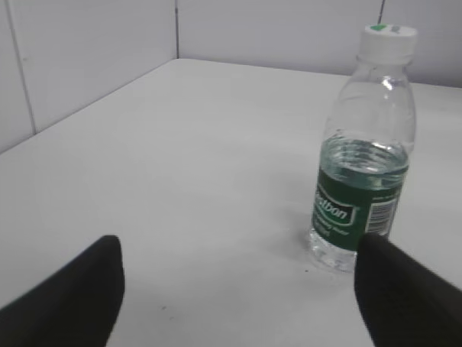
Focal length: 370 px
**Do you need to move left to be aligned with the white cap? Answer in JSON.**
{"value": false}

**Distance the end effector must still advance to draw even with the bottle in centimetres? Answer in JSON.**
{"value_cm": 13.5}

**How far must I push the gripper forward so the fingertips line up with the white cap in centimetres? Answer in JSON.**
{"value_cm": 13.3}

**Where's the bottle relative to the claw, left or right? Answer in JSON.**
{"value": "right"}

